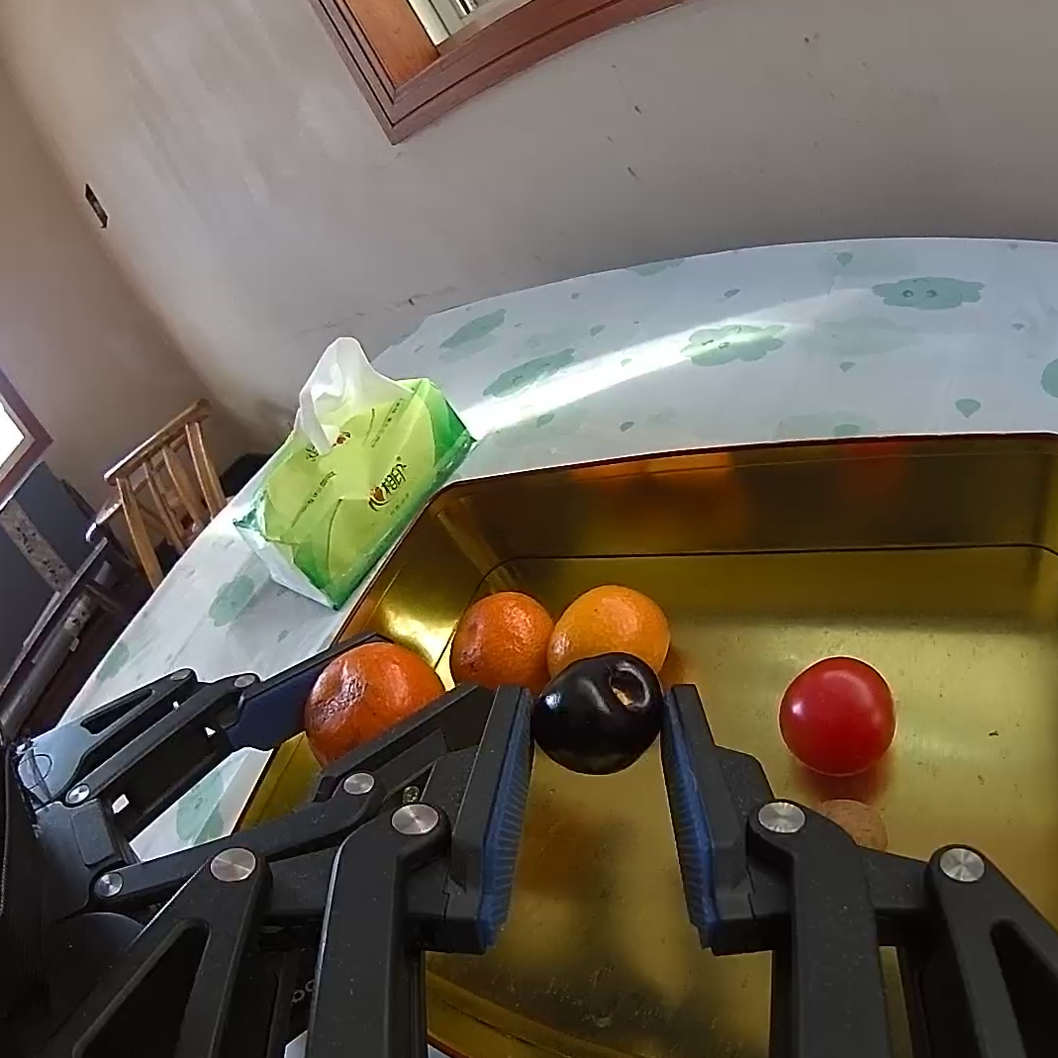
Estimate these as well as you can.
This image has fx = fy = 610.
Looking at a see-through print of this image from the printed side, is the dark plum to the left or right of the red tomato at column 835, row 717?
Left
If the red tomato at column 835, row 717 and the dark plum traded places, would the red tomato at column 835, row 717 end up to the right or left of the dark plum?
Left
